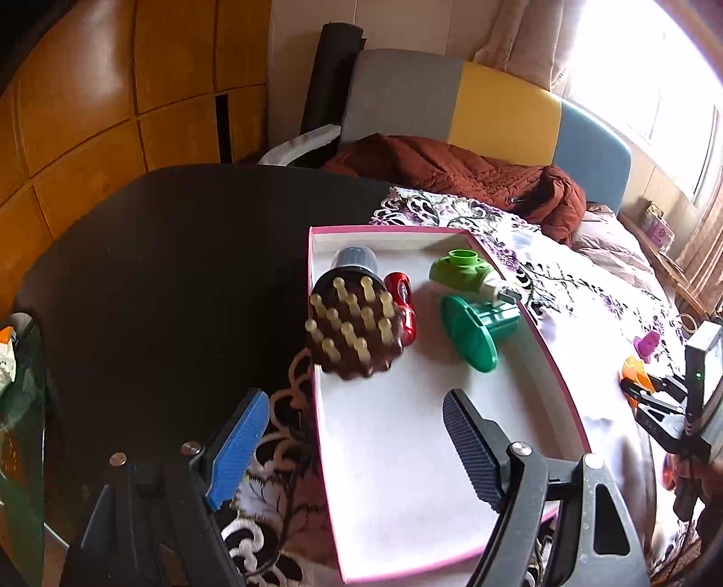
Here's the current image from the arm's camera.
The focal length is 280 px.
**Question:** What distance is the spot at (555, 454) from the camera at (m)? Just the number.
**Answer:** 0.159

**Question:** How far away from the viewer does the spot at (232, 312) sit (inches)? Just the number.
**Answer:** 9.2

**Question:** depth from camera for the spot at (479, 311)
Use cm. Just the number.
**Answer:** 20.3

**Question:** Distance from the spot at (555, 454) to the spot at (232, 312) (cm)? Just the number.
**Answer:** 30.4

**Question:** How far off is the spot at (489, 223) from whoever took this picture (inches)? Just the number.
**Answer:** 15.1

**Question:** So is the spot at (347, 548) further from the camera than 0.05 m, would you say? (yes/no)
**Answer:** yes

